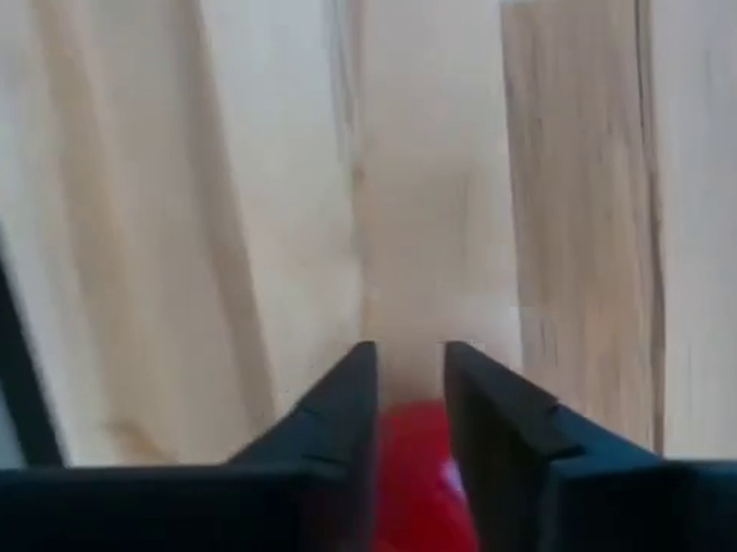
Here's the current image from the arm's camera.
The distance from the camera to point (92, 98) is 6.2 inches.
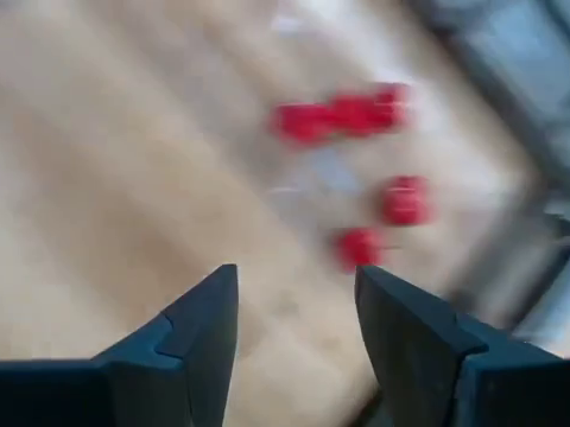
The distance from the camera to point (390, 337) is 3.3 inches.
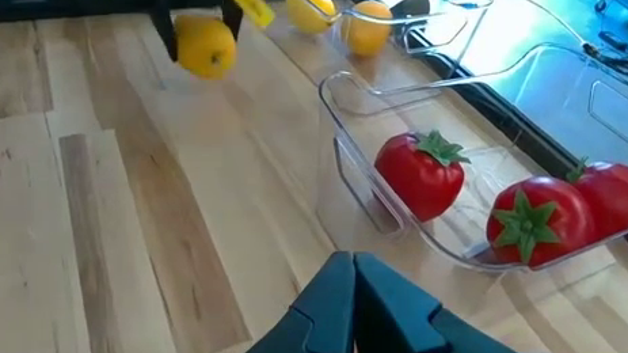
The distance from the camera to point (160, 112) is 16.4 inches.
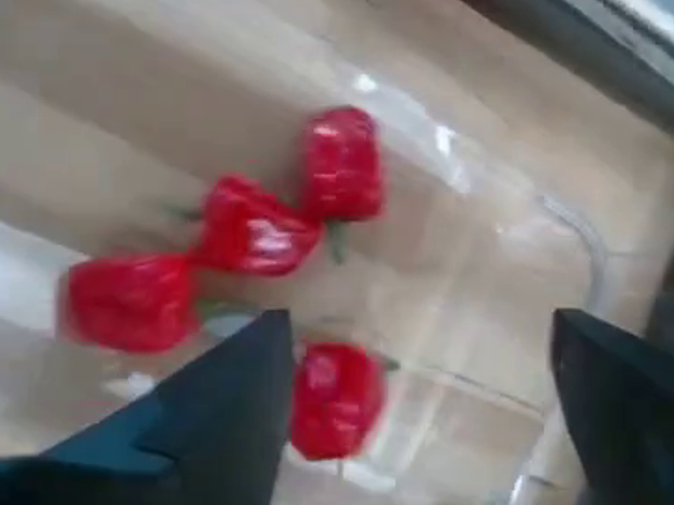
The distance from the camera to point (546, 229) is 8.8 inches.
